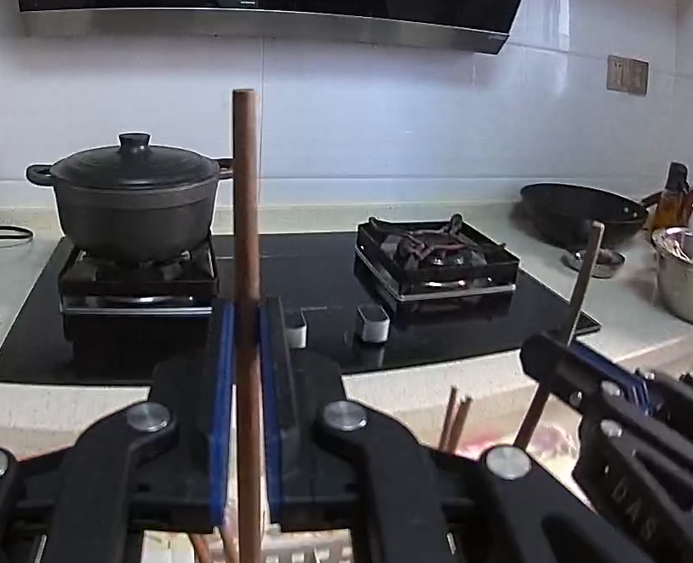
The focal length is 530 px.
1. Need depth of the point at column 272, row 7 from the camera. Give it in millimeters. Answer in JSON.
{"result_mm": 773}
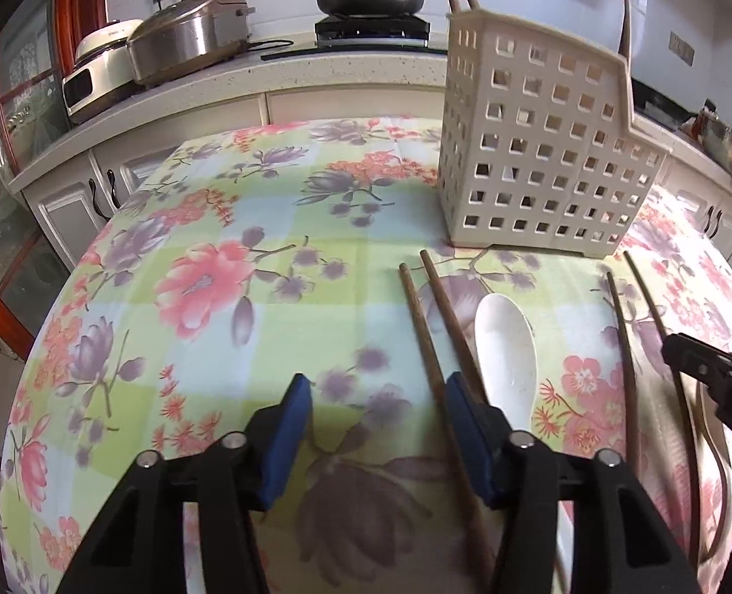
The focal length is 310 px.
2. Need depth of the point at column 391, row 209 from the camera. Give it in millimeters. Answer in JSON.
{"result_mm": 230}
